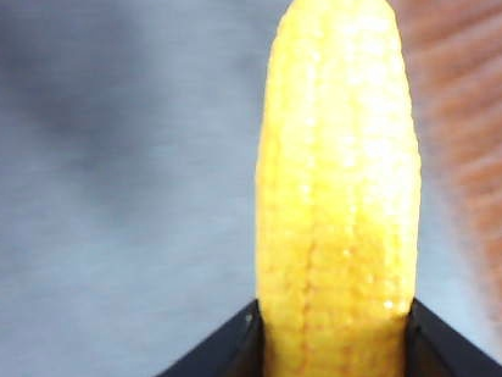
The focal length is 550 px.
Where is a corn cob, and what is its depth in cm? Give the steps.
Pixel: (335, 206)
Edge pixels: (257, 231), (417, 239)
Size in the image = √((417 - 257)² + (239 - 231)²) = 160 px
True size ≈ 3.9 cm
Distance from the camera = focal length · true size / size in the image = 550 · 3.9 / 160 = 13.4 cm
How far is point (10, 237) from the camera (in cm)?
31.7
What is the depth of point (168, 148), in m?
0.366
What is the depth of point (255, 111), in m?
0.395
